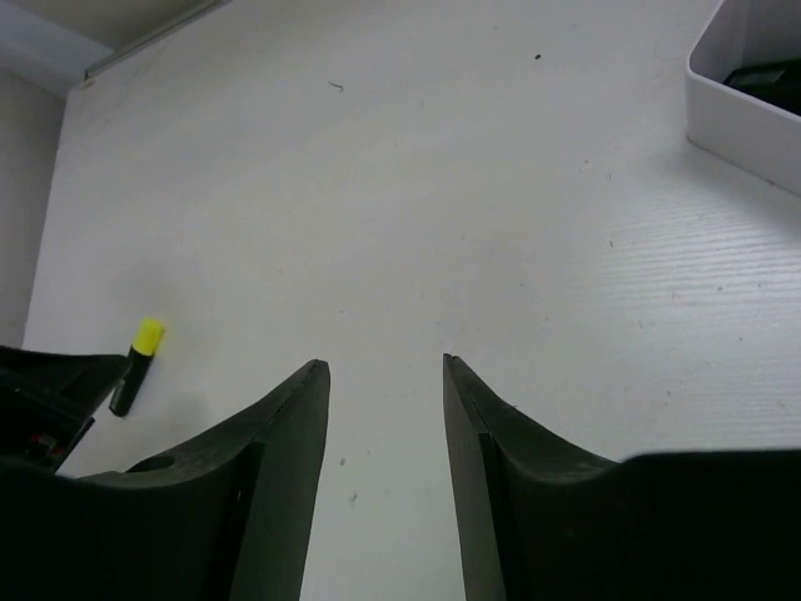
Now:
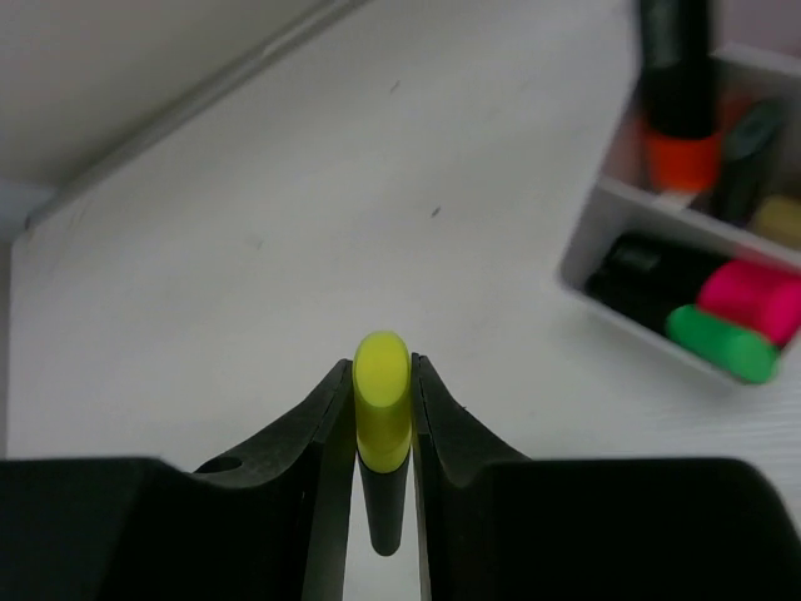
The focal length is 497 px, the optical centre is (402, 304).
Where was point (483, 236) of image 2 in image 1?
[583, 81]
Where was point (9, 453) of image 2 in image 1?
[33, 294]
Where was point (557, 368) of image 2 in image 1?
[642, 203]
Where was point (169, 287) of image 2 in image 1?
[235, 132]
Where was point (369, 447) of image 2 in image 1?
moved
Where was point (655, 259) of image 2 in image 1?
[778, 75]
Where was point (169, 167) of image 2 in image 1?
[252, 19]
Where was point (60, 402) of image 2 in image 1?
[97, 244]
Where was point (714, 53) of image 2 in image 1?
out of view
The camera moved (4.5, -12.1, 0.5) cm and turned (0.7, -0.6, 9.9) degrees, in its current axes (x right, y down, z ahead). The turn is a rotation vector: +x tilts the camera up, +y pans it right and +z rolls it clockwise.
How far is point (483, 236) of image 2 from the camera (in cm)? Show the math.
Same point in image 1: (583, 81)
Lens distortion: small
Corrected for the turn = (583, 81) rotated by (-0.7, 0.6, -9.9) degrees = (547, 59)
Disparity in y = 59 - 236 = -177 px
Pixels from centre = 59 - 304 = -245 px
Depth = (focal length * move down - pixels from centre * move ahead) / disparity = (497 * (-12.1) - (-245) * 0.5) / (-177) = (-6013.7 - (-122.5)) / (-177) = -5891.2 / (-177) = 33.3 cm
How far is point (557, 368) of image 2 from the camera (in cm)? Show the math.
Same point in image 1: (642, 203)
Lens distortion: small
Corrected for the turn = (642, 203) rotated by (-0.7, 0.6, -9.9) degrees = (627, 169)
Disparity in y = 169 - 368 = -199 px
Pixels from centre = 169 - 304 = -135 px
Depth = (focal length * move down - pixels from centre * move ahead) / disparity = (497 * (-12.1) - (-135) * 0.5) / (-199) = (-6013.7 - (-67.5)) / (-199) = -5946.2 / (-199) = 29.9 cm
